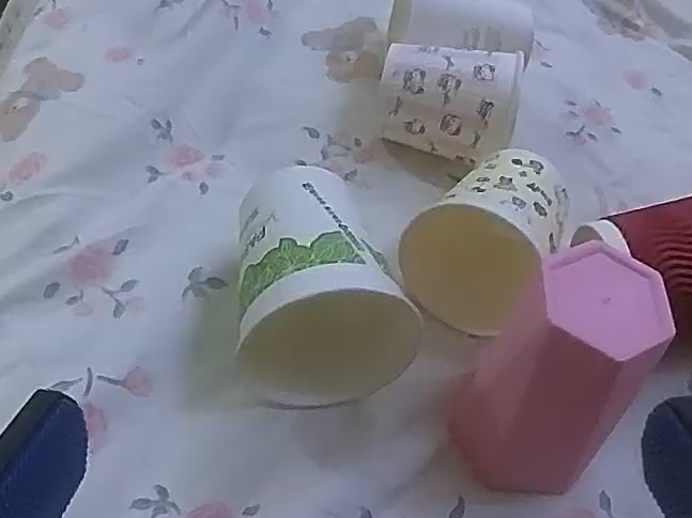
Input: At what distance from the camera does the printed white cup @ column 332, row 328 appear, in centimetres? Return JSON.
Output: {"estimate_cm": 24.1}
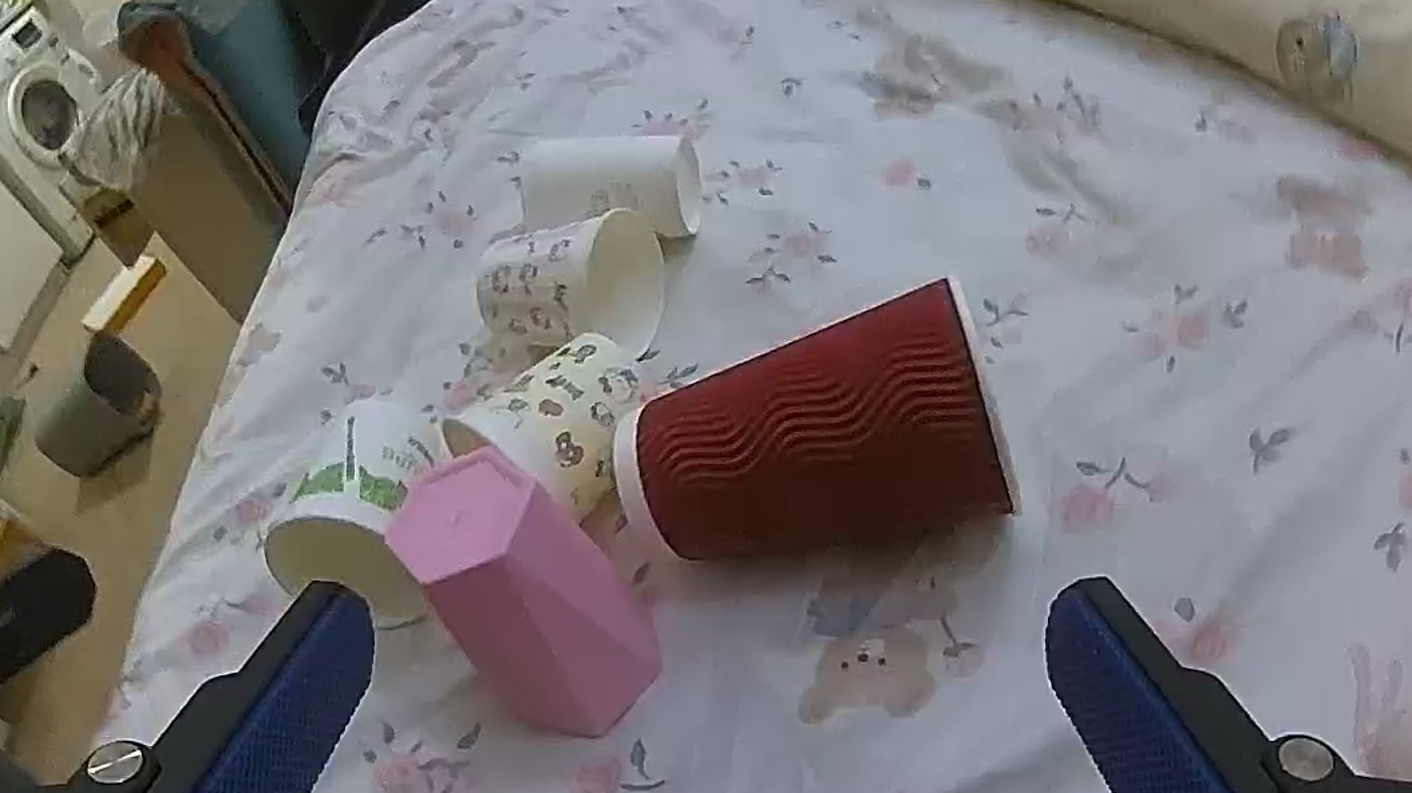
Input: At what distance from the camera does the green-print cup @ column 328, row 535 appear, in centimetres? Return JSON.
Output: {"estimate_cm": 29.3}
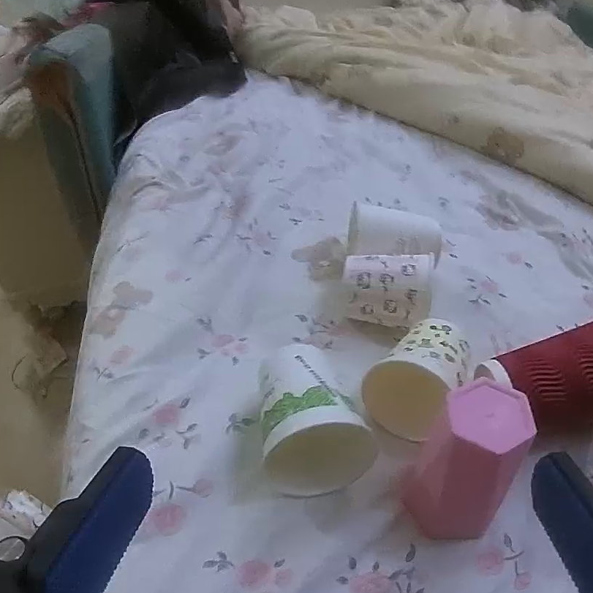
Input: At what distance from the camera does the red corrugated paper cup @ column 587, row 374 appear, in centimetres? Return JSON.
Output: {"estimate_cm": 28.1}
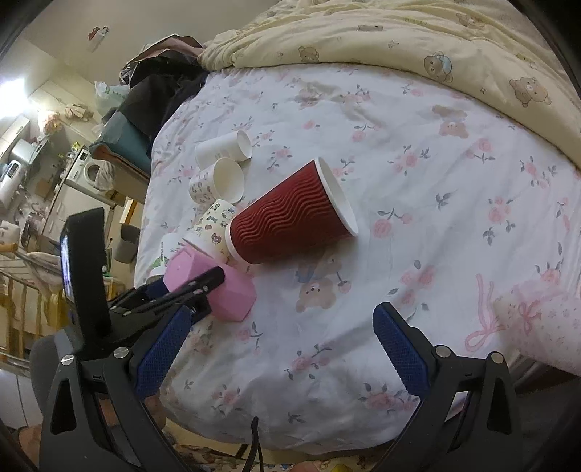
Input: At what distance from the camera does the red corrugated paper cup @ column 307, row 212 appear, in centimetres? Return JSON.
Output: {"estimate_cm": 19.0}
